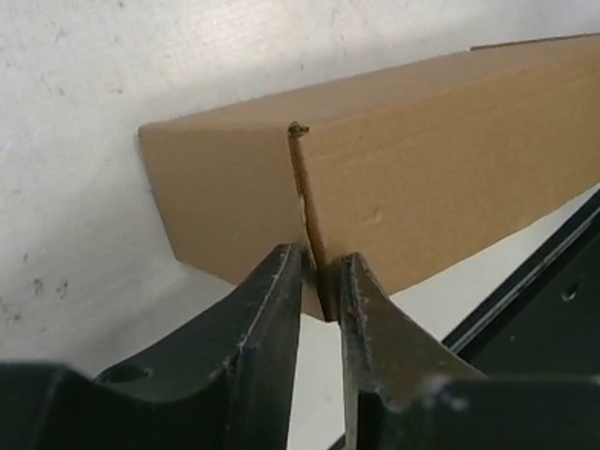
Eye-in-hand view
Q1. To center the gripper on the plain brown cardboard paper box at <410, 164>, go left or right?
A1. right

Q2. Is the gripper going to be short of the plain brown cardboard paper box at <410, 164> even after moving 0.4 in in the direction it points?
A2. yes

